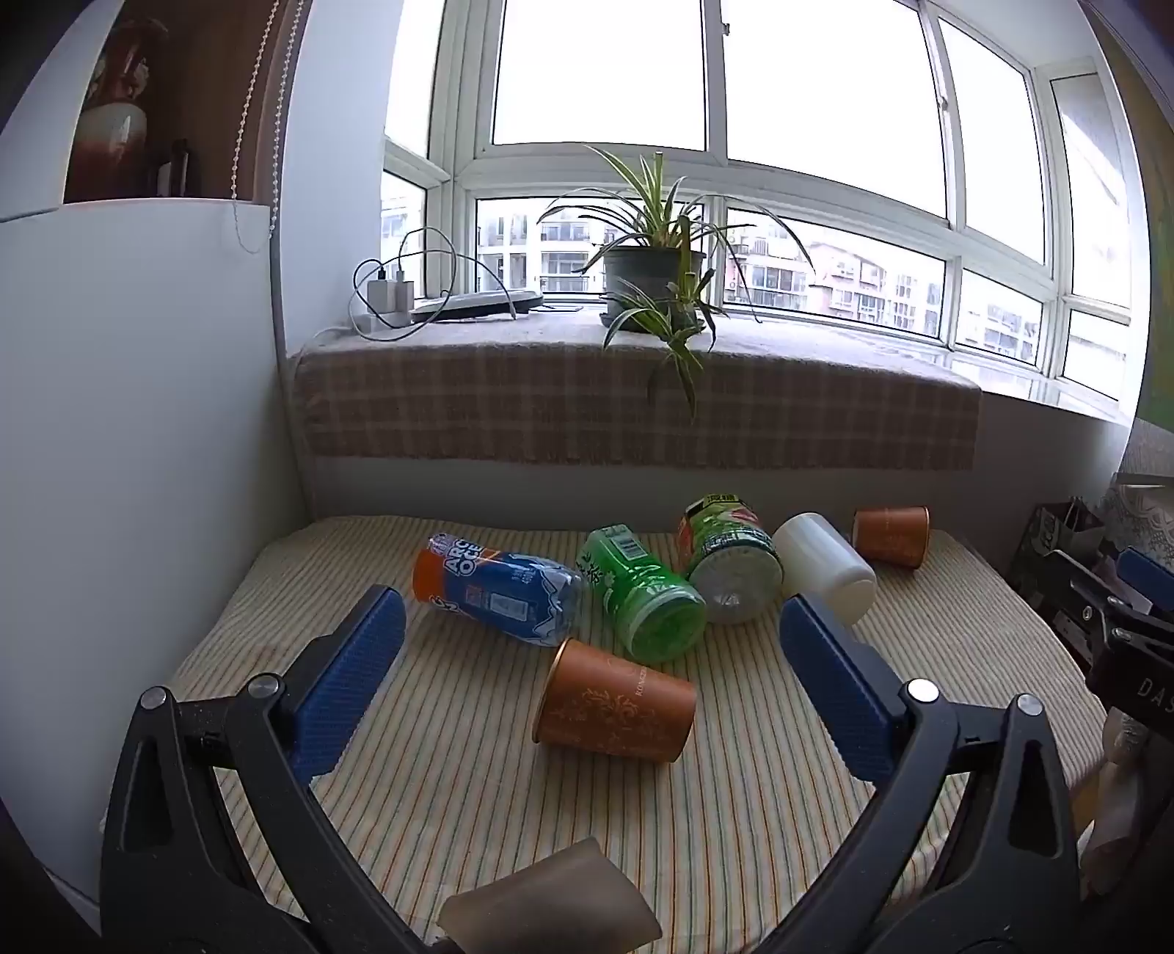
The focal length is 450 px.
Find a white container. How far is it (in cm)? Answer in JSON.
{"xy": [821, 564], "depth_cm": 33.3}
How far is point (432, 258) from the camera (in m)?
1.046
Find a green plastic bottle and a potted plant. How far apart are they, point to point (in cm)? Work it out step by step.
Green plastic bottle: pixel (654, 610), depth: about 29.4 cm
Potted plant: pixel (654, 233), depth: about 54.7 cm
Gap across the image: about 41.2 cm
Depth gap = 54.7 - 29.4 = 25.3 cm
Distance = sqrt(gap across the image^2 + depth gap^2) = sqrt(41.2^2 + 25.3^2) = 48.3 cm
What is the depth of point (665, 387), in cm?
47.4
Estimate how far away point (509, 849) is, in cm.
17.7
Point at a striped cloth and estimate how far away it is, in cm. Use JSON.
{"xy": [442, 796], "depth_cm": 20.5}
